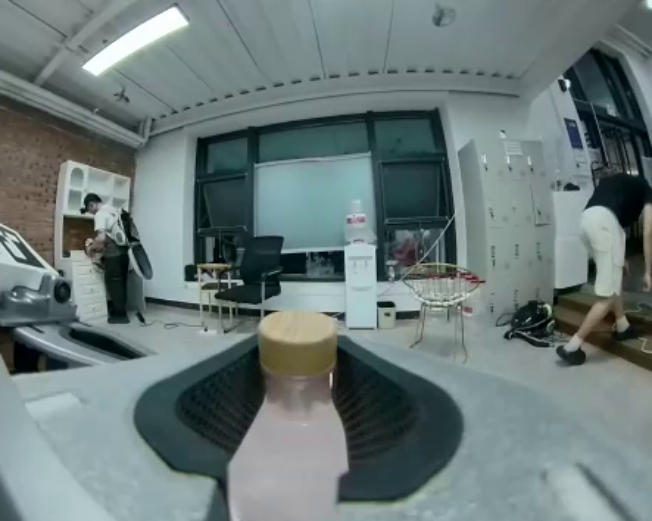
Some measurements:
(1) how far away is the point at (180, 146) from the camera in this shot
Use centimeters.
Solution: 259.2
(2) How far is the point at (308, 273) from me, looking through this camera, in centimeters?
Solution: 286.4
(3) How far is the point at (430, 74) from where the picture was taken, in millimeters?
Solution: 2054
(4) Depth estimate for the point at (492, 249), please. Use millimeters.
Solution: 1874
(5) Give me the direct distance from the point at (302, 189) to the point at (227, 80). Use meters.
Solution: 1.694
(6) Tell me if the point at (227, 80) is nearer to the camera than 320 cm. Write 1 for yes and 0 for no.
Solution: 1
